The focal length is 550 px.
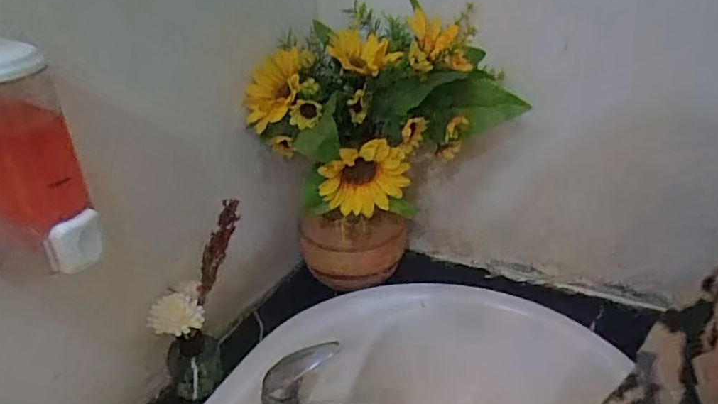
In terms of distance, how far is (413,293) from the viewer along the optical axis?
2.199 feet

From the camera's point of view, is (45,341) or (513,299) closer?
(45,341)

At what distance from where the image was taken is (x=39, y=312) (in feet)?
1.376

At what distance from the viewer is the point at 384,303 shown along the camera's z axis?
66.1cm

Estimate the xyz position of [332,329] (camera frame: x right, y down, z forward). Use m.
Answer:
(-0.031, 0.145, 0.632)

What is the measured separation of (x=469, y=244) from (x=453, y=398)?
0.196 meters

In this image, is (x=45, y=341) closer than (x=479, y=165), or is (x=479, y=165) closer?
(x=45, y=341)

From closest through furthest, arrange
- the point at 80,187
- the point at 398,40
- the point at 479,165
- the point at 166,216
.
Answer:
the point at 80,187 → the point at 166,216 → the point at 398,40 → the point at 479,165

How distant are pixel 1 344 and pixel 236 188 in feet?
0.798

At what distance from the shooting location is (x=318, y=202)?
0.551m

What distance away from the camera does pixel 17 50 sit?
0.313m

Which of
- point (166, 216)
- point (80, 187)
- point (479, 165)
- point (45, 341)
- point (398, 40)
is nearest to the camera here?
point (80, 187)

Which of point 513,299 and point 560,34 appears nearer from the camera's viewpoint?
point 560,34

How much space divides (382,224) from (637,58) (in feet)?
1.139

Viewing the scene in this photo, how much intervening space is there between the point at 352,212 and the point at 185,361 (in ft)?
0.733

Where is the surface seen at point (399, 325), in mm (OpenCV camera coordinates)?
(47, 144, 646)

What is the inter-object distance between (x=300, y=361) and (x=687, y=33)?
1.775 feet

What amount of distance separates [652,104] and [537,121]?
15.0 cm

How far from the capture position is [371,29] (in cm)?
61.3

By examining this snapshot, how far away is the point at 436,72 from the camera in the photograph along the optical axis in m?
0.557

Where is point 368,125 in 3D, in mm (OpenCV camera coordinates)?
(10, -80, 577)

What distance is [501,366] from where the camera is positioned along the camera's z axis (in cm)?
62.6

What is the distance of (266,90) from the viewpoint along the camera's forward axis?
58.4 cm
